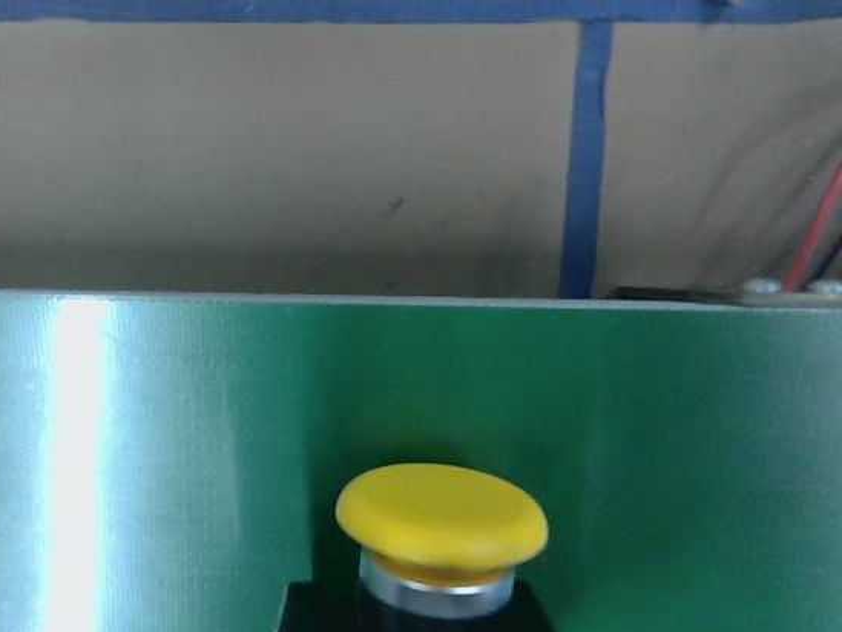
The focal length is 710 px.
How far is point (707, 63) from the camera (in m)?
0.21
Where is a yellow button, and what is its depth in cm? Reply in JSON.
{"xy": [440, 525], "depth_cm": 13.5}
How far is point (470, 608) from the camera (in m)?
0.13
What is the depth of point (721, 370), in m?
0.15
